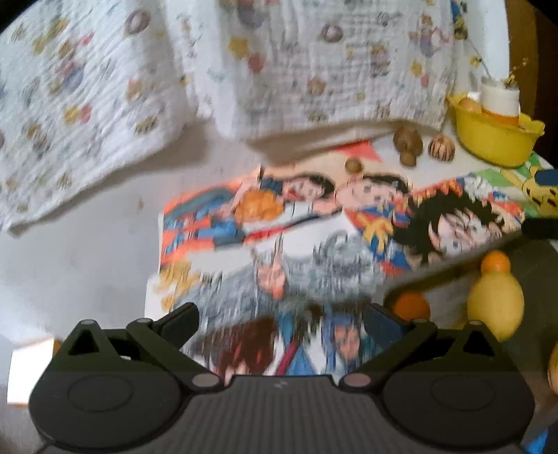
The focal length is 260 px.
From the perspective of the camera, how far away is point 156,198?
0.397 m

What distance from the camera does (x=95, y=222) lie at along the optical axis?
381mm

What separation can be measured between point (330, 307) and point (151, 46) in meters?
0.371

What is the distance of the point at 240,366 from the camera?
0.191m

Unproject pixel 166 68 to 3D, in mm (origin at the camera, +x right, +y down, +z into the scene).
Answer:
(-150, -227, 257)

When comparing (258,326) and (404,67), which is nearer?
(258,326)

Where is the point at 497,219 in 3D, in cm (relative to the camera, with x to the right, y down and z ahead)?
(30.0, -3.1, 26.5)

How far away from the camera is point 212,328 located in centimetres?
22.2

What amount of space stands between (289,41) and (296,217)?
0.246 meters

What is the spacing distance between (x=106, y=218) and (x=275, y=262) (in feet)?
1.078

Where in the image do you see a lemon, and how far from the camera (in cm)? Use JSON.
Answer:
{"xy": [495, 304], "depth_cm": 14.6}

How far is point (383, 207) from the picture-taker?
322 millimetres

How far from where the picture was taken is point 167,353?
0.236ft

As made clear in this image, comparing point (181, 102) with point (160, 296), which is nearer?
point (160, 296)

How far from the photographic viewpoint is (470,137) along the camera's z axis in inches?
13.98

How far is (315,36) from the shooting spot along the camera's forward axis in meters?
0.274

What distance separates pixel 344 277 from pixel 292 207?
0.453ft

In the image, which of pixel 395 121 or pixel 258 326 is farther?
pixel 395 121
